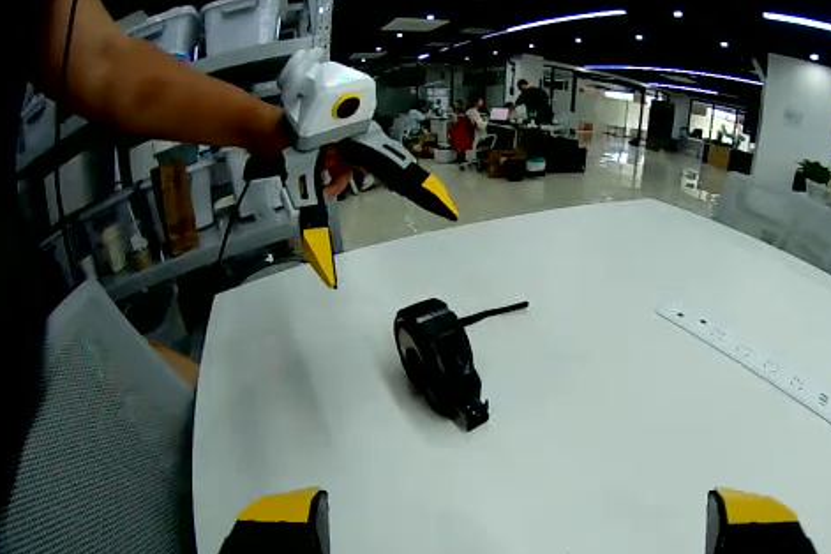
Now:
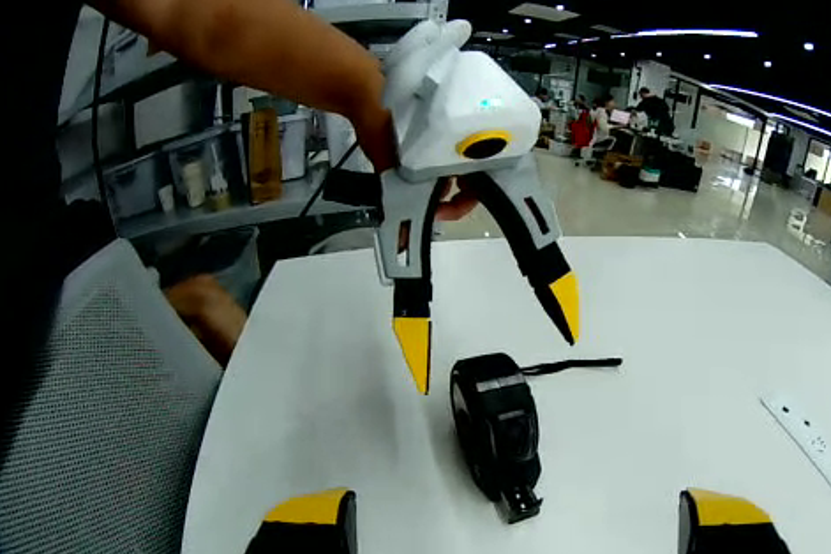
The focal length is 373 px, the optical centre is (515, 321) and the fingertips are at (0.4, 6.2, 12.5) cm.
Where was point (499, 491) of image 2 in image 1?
[453, 408]
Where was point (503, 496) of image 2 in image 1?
[459, 411]
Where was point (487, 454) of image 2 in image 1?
[437, 374]
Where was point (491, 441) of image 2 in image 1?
[438, 361]
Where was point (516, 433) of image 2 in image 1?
[454, 348]
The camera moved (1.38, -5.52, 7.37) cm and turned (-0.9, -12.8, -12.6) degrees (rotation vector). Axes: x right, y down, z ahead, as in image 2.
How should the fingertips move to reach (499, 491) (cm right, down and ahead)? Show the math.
In image 1: (453, 408)
Lens distortion: too large to triangulate
Depth by eye ~ 23.2 cm
Right of the camera ~ -1.1 cm
Down from the camera ~ 11.4 cm
From the fingertips = (right, down, depth) - fingertips = (-1.1, 11.4, 23.2) - (0.4, 6.2, 12.5) = (-1.5, 5.2, 10.7) cm
If I closed now, would that point be between the fingertips? no
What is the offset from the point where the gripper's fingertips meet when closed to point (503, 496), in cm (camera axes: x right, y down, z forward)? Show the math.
In image 1: (459, 411)
Lens distortion: too large to triangulate
Depth by eye ~ 23.0 cm
Right of the camera ~ -0.8 cm
Down from the camera ~ 11.7 cm
From the fingertips = (right, down, depth) - fingertips = (-0.8, 11.7, 23.0) - (0.4, 6.2, 12.5) = (-1.2, 5.5, 10.5) cm
If I closed now, would that point be between the fingertips? no
